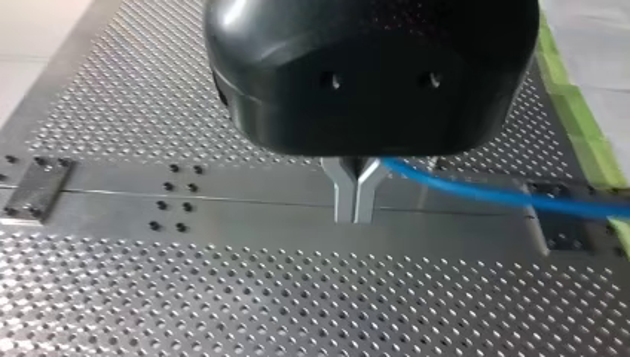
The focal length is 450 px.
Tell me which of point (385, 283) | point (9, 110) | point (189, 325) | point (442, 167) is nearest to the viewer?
point (189, 325)

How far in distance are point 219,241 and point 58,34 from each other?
1.753 feet

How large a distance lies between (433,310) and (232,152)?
321mm

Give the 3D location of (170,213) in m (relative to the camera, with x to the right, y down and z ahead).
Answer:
(-0.177, 0.025, 0.534)

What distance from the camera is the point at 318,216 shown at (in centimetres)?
53.7

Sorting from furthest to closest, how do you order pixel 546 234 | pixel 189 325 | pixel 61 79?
pixel 61 79
pixel 546 234
pixel 189 325

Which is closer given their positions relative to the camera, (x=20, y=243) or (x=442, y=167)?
(x=20, y=243)

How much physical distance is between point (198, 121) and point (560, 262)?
493mm

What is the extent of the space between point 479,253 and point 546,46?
468 millimetres

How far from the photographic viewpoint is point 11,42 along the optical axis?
760 mm

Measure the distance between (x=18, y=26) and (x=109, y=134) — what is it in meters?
0.367

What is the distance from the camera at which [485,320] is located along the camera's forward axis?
45.7 centimetres

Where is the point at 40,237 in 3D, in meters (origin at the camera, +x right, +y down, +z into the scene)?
(-0.313, 0.050, 0.508)

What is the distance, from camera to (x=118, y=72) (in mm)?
708

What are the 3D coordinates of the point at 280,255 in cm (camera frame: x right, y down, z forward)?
(-4.4, 6.9, 50.1)

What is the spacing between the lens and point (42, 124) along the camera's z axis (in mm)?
627

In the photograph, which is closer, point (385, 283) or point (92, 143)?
point (385, 283)

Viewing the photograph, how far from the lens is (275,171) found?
0.581 m

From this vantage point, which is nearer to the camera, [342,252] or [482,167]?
[342,252]

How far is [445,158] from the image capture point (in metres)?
0.601

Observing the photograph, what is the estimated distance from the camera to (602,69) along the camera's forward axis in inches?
29.46

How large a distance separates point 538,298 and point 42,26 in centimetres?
87.8

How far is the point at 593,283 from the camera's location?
487 mm
